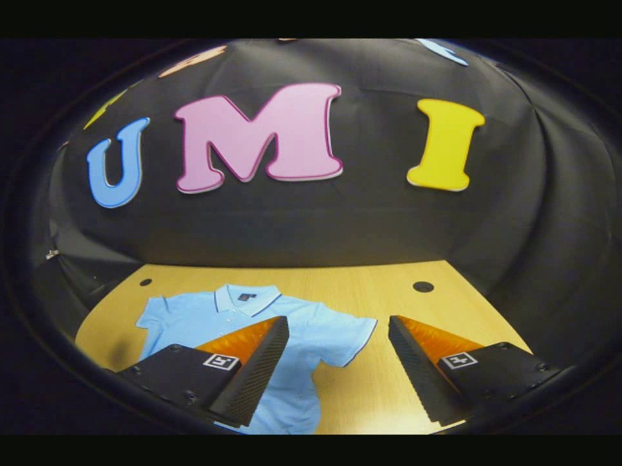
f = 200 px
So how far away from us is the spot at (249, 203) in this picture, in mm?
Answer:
464 mm.
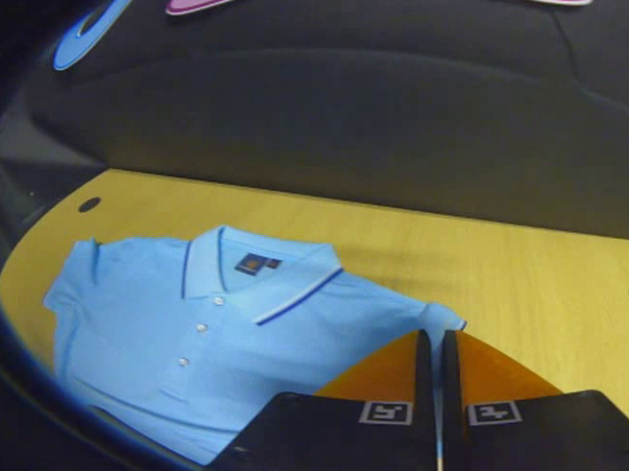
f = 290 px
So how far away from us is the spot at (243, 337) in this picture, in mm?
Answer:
224 mm.
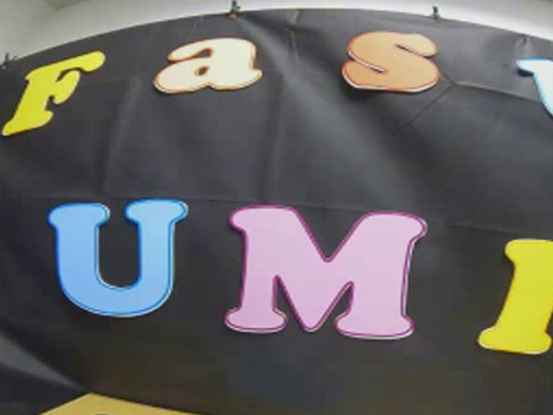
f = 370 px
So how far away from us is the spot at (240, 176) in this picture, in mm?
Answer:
786 mm.
